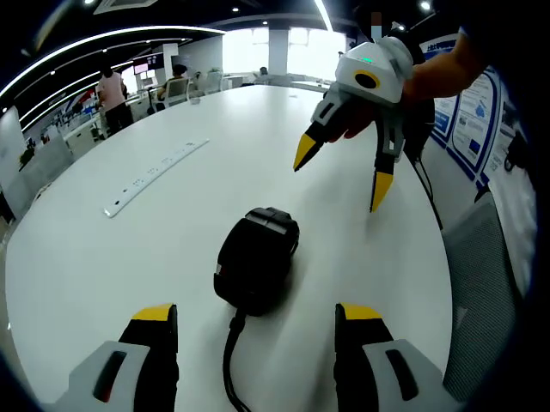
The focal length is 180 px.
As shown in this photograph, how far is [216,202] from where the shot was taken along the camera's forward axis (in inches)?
10.40

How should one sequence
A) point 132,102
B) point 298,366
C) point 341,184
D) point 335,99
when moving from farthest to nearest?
point 132,102
point 341,184
point 335,99
point 298,366

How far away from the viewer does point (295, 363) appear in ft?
0.41

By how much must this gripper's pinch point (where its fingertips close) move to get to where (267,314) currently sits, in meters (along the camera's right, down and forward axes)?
(0.000, 0.035, 0.045)

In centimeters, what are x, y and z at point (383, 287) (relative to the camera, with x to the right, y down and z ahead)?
(14.6, 8.5, 17.5)

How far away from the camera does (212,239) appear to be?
22.0 centimetres

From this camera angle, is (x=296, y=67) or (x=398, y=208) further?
(x=296, y=67)

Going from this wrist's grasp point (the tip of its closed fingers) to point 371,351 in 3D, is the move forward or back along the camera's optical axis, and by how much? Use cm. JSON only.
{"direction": "back", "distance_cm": 6.6}

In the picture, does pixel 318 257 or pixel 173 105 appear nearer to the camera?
pixel 318 257

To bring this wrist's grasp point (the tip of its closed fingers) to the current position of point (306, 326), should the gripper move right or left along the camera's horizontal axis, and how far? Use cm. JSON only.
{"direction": "right", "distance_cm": 3.8}

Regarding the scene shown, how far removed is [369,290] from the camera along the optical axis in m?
0.17

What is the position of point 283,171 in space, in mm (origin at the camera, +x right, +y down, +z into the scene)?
(36, -88, 328)

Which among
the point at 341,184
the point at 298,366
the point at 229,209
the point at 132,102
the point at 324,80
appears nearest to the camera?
the point at 298,366

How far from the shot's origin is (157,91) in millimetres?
2385

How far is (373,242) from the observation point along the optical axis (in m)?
0.22

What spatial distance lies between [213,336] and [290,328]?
0.244 feet

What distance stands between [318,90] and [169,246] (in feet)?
11.98

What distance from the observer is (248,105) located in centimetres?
73.0

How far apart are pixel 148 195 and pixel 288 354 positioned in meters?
0.32

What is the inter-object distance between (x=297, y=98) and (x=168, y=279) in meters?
1.19

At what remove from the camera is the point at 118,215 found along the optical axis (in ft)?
0.79

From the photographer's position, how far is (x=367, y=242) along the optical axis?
0.22 m

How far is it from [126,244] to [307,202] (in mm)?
276

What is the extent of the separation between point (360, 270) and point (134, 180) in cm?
43.0

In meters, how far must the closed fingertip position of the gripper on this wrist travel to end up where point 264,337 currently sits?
0.06

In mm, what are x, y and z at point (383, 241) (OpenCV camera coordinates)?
(175, 34, 224)

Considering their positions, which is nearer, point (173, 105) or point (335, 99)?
point (335, 99)
